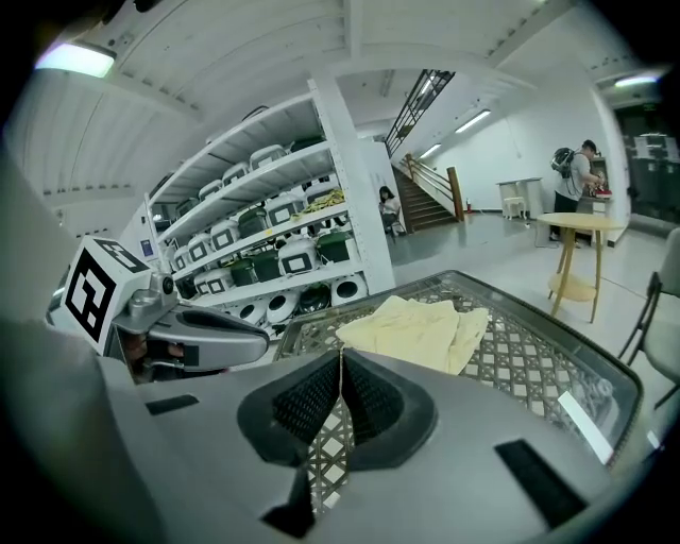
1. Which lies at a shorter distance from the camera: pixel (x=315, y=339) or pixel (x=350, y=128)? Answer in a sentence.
Pixel (x=315, y=339) and pixel (x=350, y=128) differ in depth, and the closer of them is pixel (x=315, y=339).
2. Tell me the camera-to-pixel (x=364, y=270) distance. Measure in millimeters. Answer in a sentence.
Measured from the camera, pixel (x=364, y=270) is 1128 mm away.
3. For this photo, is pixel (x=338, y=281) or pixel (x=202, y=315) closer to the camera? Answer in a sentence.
When pixel (x=338, y=281) and pixel (x=202, y=315) are compared by distance to the camera, the closer is pixel (x=202, y=315).
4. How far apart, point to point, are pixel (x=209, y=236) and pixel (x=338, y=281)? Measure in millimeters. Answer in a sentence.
The vector from pixel (x=209, y=236) to pixel (x=338, y=281) has a length of 1303 mm.
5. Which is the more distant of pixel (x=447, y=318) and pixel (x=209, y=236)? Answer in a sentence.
Of pixel (x=447, y=318) and pixel (x=209, y=236), the one farther from the camera is pixel (x=209, y=236).
